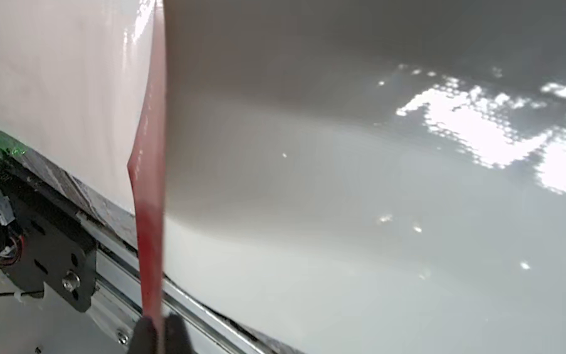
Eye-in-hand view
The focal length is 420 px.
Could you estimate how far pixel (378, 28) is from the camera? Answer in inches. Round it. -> 4
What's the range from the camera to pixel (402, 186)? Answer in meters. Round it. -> 0.13
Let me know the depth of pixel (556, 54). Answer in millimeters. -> 106
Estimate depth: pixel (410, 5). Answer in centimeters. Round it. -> 11
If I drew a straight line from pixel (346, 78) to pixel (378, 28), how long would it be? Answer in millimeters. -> 15
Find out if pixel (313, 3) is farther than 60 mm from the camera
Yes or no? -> Yes
